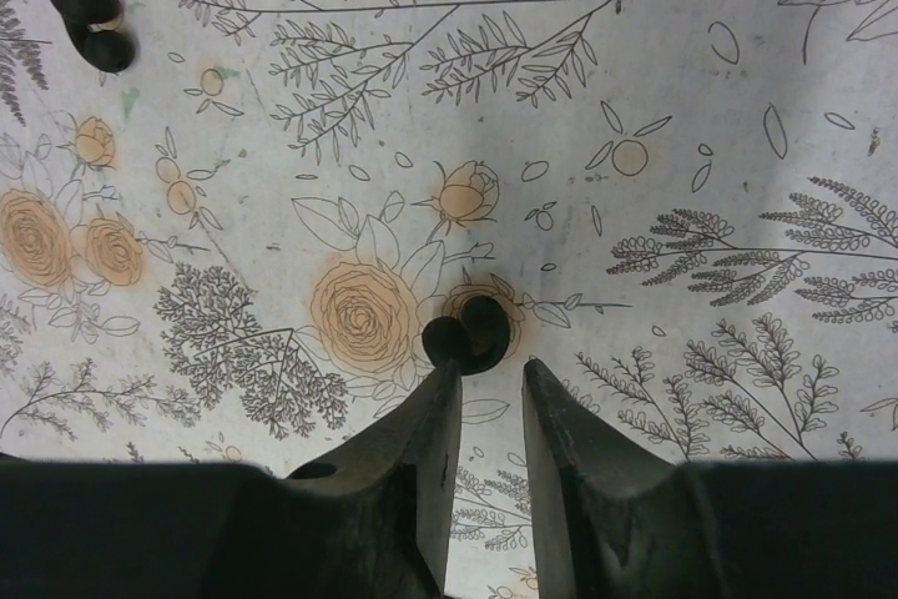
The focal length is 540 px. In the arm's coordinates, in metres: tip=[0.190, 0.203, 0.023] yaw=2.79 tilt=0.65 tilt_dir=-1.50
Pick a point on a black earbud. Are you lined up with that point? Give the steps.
Black earbud: at (105, 49)
Spot straight below the gripper: (508, 349)
Error right in the image ~ -0.129 m
Error up in the image ~ 0.090 m
Image right, in the arm's axes = (cos(yaw), sin(yaw)) = (cos(2.79), sin(2.79)) = (-0.939, 0.344)
Image up, in the arm's axes = (-sin(yaw), cos(yaw)) = (-0.344, -0.939)
Move = error right * image right + error up * image up = -0.129 * (-0.939, 0.344) + 0.090 * (-0.344, -0.939) = (0.090, -0.129) m
Goal = tip + move = (0.190, 0.203) + (0.090, -0.129) = (0.280, 0.074) m
Distance to move = sqrt(0.090**2 + (-0.129)**2) = 0.157 m
Lined up (within 0.02 m)? 0.157 >= 0.02, so no
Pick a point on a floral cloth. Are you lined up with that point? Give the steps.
Floral cloth: at (711, 180)
Spot straight below the gripper: (508, 349)
Error right in the image ~ 0.053 m
Error up in the image ~ 0.051 m
Image right, in the arm's axes = (cos(yaw), sin(yaw)) = (cos(2.79), sin(2.79)) = (-0.939, 0.344)
Image up, in the arm's axes = (-sin(yaw), cos(yaw)) = (-0.344, -0.939)
Move = error right * image right + error up * image up = 0.053 * (-0.939, 0.344) + 0.051 * (-0.344, -0.939) = (-0.067, -0.030) m
Goal = tip + move = (0.190, 0.203) + (-0.067, -0.030) = (0.123, 0.173) m
Distance to move = sqrt((-0.067)**2 + (-0.030)**2) = 0.073 m
Lined up (within 0.02 m)? 0.073 >= 0.02, so no
